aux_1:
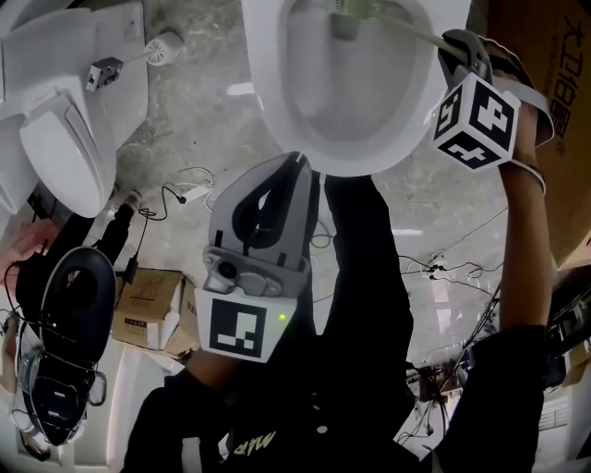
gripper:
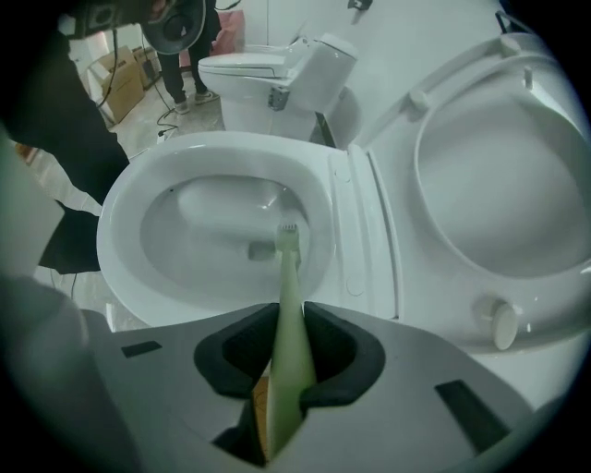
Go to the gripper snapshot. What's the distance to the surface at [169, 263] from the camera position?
10.2 inches
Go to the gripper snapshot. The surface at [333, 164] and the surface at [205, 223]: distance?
13.3 inches
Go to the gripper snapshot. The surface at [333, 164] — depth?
10.1 inches
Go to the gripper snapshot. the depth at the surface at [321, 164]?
10.4 inches
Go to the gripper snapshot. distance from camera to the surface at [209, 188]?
11.9 inches
